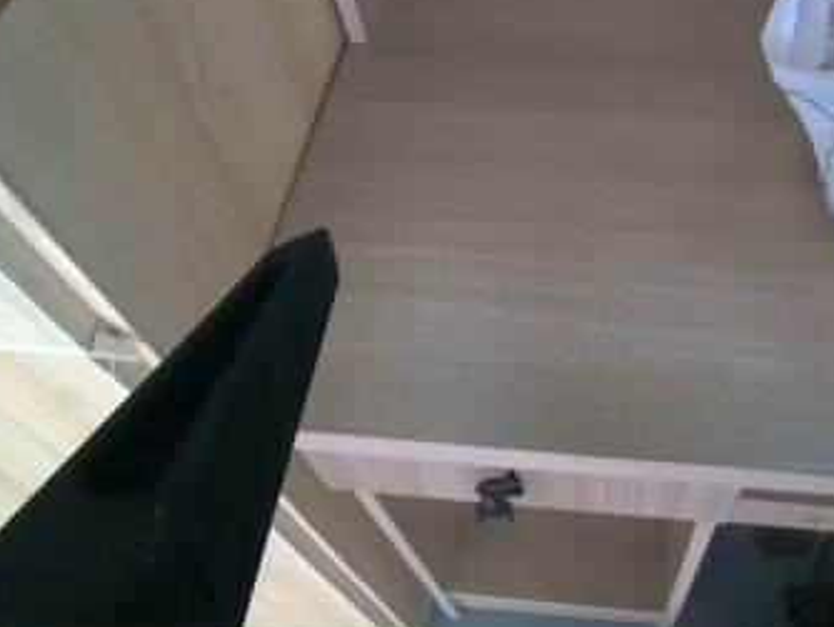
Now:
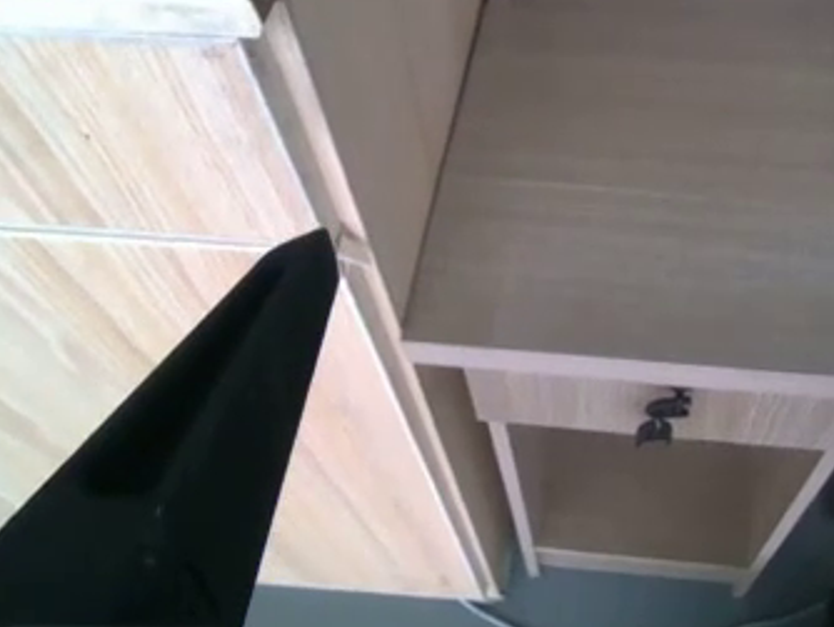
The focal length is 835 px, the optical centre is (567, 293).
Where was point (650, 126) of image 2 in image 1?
[498, 183]
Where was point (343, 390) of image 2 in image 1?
hidden
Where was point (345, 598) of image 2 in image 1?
out of view
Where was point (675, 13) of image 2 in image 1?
[541, 59]
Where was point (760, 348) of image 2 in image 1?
[584, 429]
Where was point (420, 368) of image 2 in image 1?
hidden
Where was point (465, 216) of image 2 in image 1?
hidden
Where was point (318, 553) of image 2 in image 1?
hidden
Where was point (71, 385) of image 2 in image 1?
out of view
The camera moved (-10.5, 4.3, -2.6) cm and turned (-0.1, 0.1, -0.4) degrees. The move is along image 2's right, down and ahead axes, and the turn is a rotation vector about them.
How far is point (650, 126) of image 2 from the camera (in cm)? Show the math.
Same point in image 1: (498, 183)
Lens distortion: small
Corrected for the turn = (498, 183) rotated by (0.1, -0.1, 0.4) degrees = (497, 181)
Disparity in x = 497 - 650 = -153 px
Pixels from centre = 497 - 567 = -70 px
Depth = (focal length * move right - pixels from centre * move ahead) / disparity = (835 * (-10.5) - (-70) * (-2.6)) / (-153) = (-8767.5 - 182) / (-153) = -8949.5 / (-153) = 58.5 cm
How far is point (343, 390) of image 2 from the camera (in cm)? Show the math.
Same point in image 1: hidden, so can't triangulate
Estimated depth: about 52.4 cm
